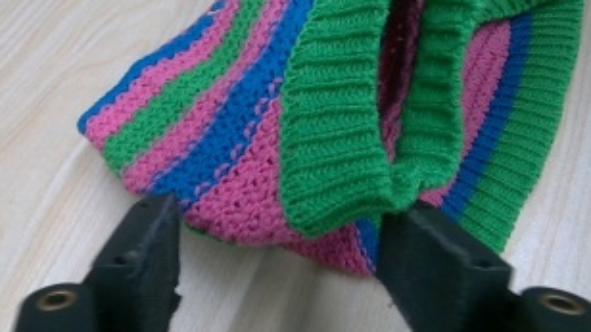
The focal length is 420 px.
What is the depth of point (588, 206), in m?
0.139
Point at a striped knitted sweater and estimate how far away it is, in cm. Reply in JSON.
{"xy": [355, 93], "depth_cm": 8.0}
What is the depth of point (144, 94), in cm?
13.1
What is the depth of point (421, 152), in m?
0.099
